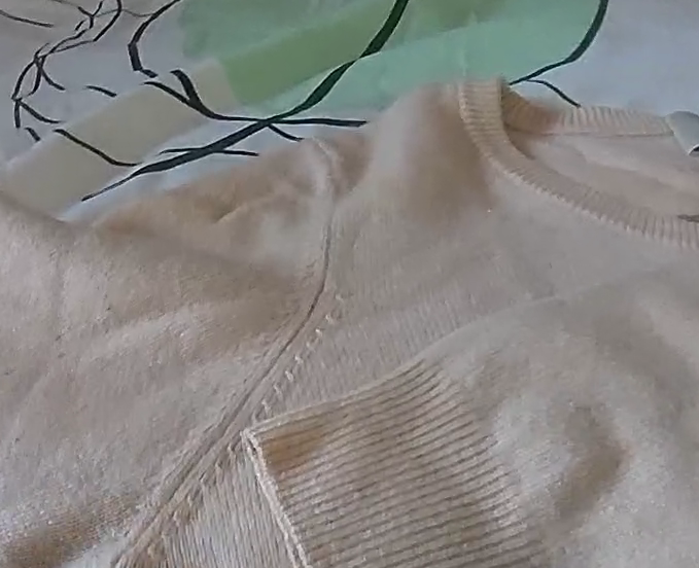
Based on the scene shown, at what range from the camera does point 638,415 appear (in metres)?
0.158

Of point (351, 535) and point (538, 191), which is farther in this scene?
point (538, 191)

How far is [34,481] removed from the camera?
0.483 ft

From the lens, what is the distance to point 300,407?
0.160 metres

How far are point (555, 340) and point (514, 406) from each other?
0.023 m

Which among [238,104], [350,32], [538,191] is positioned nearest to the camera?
[538,191]

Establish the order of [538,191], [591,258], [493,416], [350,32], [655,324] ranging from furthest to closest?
[350,32] > [538,191] > [591,258] > [655,324] > [493,416]

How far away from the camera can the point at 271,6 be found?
0.371 meters

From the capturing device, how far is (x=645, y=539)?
0.135m

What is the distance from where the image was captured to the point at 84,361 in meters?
0.171

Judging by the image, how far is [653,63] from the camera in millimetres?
310

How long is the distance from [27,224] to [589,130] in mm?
186

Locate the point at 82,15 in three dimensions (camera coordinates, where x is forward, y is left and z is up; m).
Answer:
(0.371, 0.137, 0.146)

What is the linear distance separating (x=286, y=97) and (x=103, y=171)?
7.9cm

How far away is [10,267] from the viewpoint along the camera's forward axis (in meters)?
0.185

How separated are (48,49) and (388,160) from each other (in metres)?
0.199

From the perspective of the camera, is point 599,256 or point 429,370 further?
point 599,256

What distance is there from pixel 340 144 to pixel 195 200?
0.055 metres

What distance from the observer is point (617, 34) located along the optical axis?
33.2cm

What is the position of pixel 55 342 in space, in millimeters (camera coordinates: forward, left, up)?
(174, 70, -12)

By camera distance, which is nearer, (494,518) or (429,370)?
(494,518)

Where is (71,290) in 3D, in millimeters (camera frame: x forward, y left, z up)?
(182, 69, 0)

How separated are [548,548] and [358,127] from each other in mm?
169
